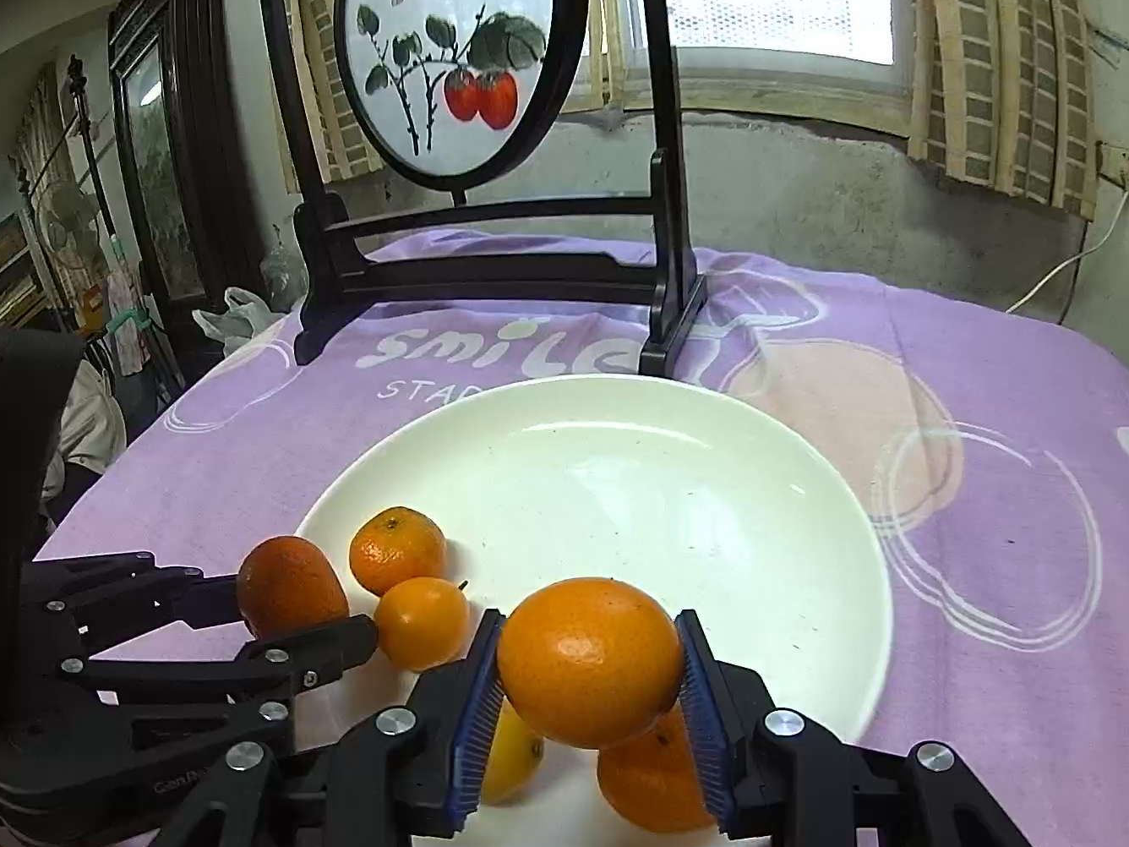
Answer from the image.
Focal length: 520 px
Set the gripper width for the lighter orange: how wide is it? 36 mm.
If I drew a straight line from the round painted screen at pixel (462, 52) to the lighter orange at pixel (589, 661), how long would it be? 374 mm.
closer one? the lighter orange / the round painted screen The lighter orange.
